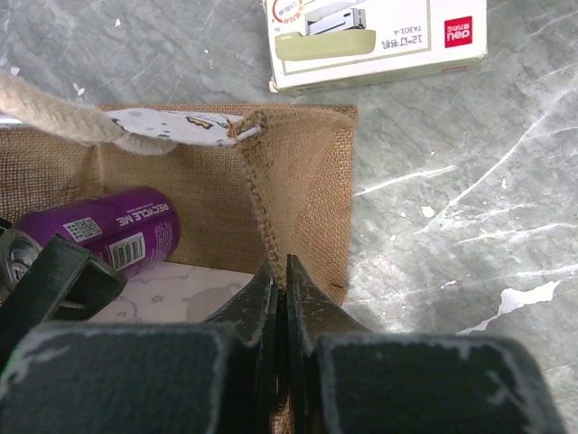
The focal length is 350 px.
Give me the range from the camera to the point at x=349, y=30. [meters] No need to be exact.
0.18
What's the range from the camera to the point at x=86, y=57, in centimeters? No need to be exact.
28
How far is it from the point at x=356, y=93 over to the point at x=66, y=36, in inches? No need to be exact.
10
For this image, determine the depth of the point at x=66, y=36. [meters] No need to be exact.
0.29
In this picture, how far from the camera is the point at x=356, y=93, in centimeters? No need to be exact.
23
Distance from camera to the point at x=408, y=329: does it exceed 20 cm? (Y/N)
Y
